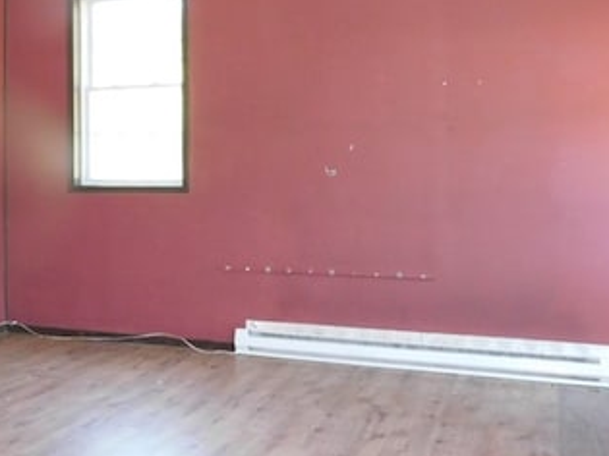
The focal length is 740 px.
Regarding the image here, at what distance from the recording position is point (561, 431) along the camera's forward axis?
12.7ft

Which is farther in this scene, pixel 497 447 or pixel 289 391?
pixel 289 391

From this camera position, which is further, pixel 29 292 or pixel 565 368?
pixel 29 292

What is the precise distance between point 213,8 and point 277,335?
229cm

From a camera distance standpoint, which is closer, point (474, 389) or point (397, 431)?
point (397, 431)

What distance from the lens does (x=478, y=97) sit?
4697 mm

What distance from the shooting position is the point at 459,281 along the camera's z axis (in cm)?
480

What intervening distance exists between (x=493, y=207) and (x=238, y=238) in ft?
5.44

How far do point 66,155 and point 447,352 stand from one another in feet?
9.91

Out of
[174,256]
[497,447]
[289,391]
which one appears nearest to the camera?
[497,447]

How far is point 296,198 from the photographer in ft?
16.5

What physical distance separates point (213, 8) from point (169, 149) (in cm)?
107

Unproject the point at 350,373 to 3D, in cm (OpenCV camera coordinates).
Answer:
(26, 88, 473)

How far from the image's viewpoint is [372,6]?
4.79m

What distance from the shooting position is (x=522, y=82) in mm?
4625

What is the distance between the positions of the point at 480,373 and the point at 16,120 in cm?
377

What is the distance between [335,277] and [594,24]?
85.6 inches

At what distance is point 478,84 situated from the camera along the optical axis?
184 inches

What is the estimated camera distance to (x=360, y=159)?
4.90 metres

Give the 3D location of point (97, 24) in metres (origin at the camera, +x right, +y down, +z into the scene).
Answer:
(-1.58, -1.56, 5.42)

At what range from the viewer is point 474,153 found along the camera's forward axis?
4.73 m

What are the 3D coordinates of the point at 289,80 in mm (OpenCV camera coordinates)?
(-106, -999, 4959)

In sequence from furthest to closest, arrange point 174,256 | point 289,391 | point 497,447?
1. point 174,256
2. point 289,391
3. point 497,447
